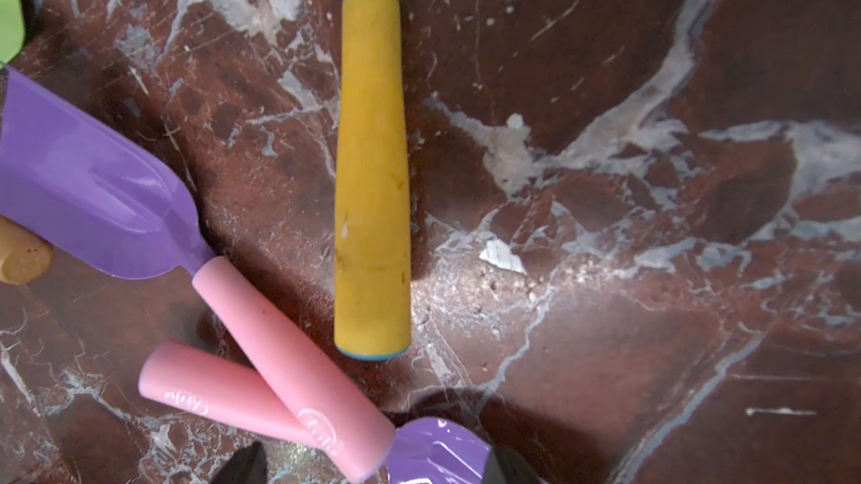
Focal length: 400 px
Input: Q: in the end effector's frame, how should the end effector translate to align with the purple scoop at 73,180, in cm? Tell me briefly.
Output: You'd go 12.7cm to the left and 3.3cm up.
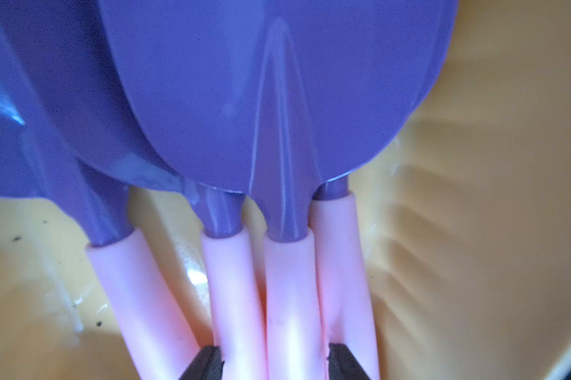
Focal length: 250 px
Input: Q: in the end effector's frame, how should the end effector translate to align with the purple shovel at 271,91, in cm? Tell me briefly.
Output: You'd go 0.1cm to the left and 8.7cm up.
